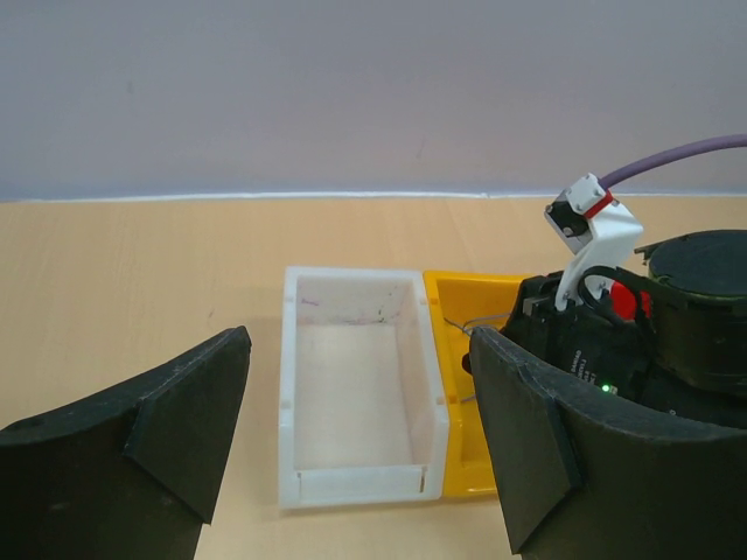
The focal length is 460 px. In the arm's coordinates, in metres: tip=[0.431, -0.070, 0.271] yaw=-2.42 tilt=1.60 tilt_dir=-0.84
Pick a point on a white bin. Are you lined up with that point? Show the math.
White bin: pixel (364, 414)
Where the gripper would land if lowered straight down: (317, 526)
Offset right in the picture ≈ 0.034 m
Offset up in the picture ≈ 0.090 m
Picture right, in the arm's axes = (cos(yaw), sin(yaw)) = (cos(-2.42), sin(-2.42)) = (-0.751, -0.661)
Picture up, in the arm's axes = (-sin(yaw), cos(yaw)) = (0.661, -0.751)
Move = offset right × picture right + offset up × picture up = 0.034 × (-0.751, -0.661) + 0.090 × (0.661, -0.751) = (0.034, -0.090) m
Goal = tip + move = (0.431, -0.070) + (0.034, -0.090) = (0.465, -0.160) m
Length of the move = √(0.034² + (-0.090)²) = 0.096 m
Lined up (within 0.02 m)? 0.096 ≥ 0.02, so no
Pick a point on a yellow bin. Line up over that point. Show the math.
Yellow bin: pixel (462, 298)
Where the gripper would land if lowered straight down: (317, 526)
Offset right in the picture ≈ 0.118 m
Offset up in the picture ≈ 0.187 m
Picture right, in the arm's axes = (cos(yaw), sin(yaw)) = (cos(-2.42), sin(-2.42)) = (-0.751, -0.661)
Picture up, in the arm's axes = (-sin(yaw), cos(yaw)) = (0.661, -0.751)
Move = offset right × picture right + offset up × picture up = 0.118 × (-0.751, -0.661) + 0.187 × (0.661, -0.751) = (0.035, -0.218) m
Goal = tip + move = (0.431, -0.070) + (0.035, -0.218) = (0.466, -0.288) m
Length of the move = √(0.035² + (-0.218)²) = 0.221 m
Already lined up (within 0.02 m)? 0.221 ≥ 0.02, so no
